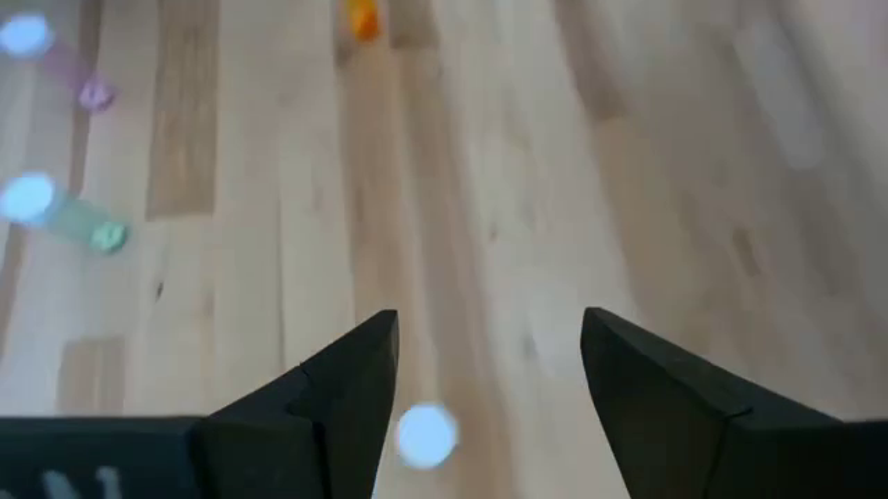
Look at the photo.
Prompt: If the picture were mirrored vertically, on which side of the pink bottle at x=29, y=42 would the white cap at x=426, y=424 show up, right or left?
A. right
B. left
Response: A

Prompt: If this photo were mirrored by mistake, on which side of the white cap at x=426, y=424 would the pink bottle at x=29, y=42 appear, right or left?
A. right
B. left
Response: A

